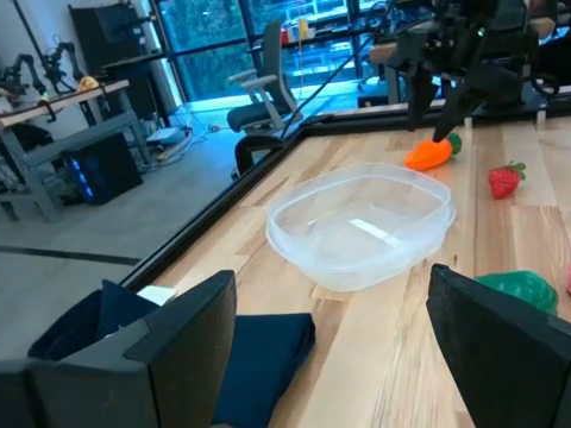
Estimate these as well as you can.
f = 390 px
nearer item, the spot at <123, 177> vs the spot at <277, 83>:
The spot at <277, 83>
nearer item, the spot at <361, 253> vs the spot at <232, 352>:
The spot at <232, 352>
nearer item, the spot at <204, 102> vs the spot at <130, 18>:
The spot at <130, 18>
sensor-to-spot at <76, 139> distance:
3.18m
